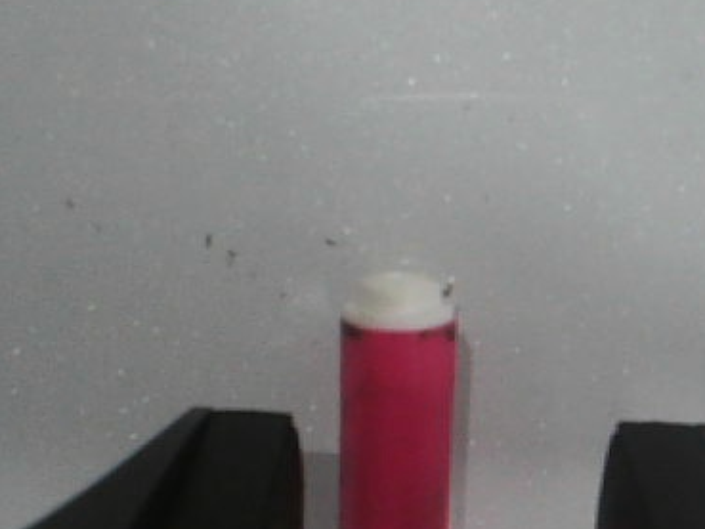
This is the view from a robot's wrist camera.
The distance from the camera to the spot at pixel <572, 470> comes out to 13.0cm.
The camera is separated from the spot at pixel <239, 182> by 13.2cm.
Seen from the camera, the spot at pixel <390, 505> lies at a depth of 12.1cm.
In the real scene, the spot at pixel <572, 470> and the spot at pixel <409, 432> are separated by 2.7cm, point to point.
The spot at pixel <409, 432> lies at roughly 11.9cm from the camera.
